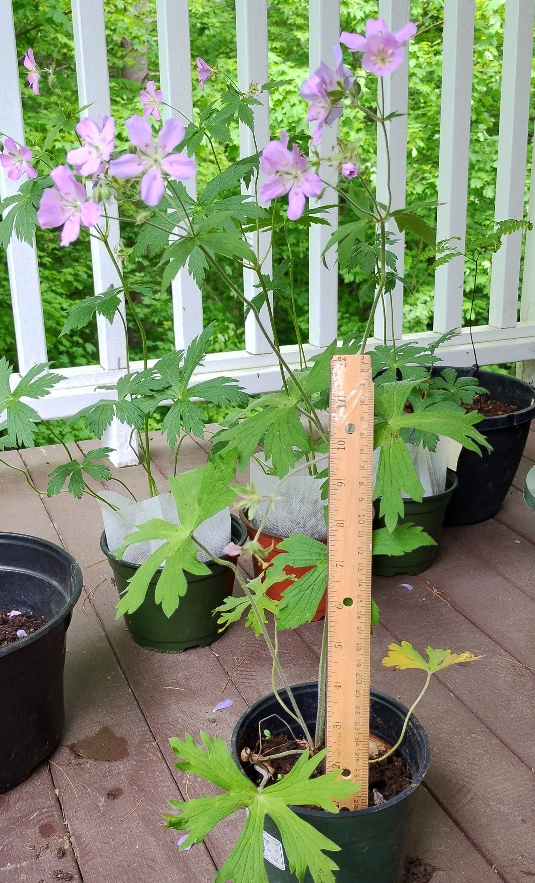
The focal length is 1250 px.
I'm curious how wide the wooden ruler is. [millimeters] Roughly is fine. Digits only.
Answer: 24
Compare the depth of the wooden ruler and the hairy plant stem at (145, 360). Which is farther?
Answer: hairy plant stem
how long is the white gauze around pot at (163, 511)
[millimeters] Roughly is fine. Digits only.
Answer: 111
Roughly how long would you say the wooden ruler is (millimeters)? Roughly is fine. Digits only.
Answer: 282
